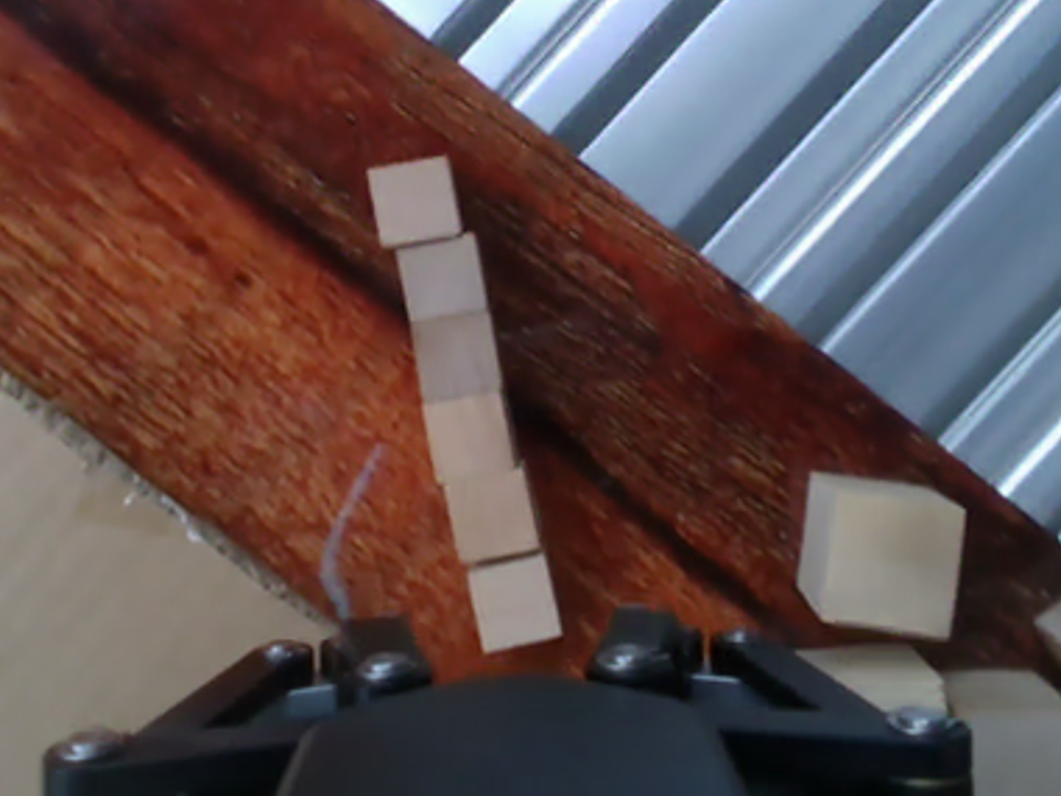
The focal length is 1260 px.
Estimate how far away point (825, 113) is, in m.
0.325
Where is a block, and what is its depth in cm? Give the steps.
Location: (886, 529)
Endpoints: (871, 627), (890, 483)
Size in pixels = √((890 − 871)² + (627 − 483)²) = 145 px
Actual size ≈ 3.3 cm
Distance from the camera = focal length × actual size / size in pixels = 1260 × 3.3 / 145 = 28.7 cm
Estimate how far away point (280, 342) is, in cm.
32.5
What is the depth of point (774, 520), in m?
0.324
